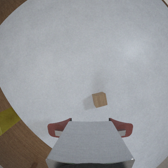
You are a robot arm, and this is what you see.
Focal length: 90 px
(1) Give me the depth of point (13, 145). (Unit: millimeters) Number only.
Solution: 1019
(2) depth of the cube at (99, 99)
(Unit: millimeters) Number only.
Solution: 201
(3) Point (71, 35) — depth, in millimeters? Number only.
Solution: 216
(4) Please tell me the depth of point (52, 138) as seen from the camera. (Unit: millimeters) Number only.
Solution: 230
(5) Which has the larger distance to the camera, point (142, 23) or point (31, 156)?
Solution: point (31, 156)
